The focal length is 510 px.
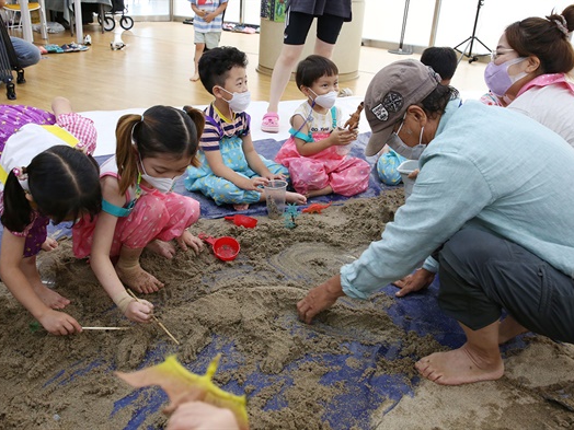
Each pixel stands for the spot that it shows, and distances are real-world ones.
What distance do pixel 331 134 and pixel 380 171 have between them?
45 cm

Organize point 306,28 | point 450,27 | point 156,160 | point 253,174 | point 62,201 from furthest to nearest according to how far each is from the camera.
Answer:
point 450,27 → point 306,28 → point 253,174 → point 156,160 → point 62,201

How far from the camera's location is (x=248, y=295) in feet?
5.86

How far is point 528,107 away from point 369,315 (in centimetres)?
96

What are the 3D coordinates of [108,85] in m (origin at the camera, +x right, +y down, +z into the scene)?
(-1.64, -1.19, 4.75)

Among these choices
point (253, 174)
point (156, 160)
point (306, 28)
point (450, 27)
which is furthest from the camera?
point (450, 27)

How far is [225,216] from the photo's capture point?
8.09ft

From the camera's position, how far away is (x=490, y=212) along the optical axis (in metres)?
1.35

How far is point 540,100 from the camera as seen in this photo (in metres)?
1.84

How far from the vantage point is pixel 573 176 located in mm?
1292

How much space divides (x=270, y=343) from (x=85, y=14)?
8444mm

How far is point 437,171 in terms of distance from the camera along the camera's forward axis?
1.27 meters

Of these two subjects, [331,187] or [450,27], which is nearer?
[331,187]

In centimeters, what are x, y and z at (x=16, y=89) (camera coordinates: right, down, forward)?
(-227, -106, 437)

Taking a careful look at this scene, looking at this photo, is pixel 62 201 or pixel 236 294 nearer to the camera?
pixel 62 201

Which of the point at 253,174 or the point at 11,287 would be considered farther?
the point at 253,174

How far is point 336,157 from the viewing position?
2.90 m

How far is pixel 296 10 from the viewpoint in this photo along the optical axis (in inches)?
139

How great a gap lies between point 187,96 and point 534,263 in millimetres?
3860

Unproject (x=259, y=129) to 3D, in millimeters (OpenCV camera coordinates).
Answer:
(-207, -634, 3794)

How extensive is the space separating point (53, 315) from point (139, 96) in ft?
10.9

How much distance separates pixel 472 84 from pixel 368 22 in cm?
341

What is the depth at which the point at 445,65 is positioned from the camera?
10.0ft
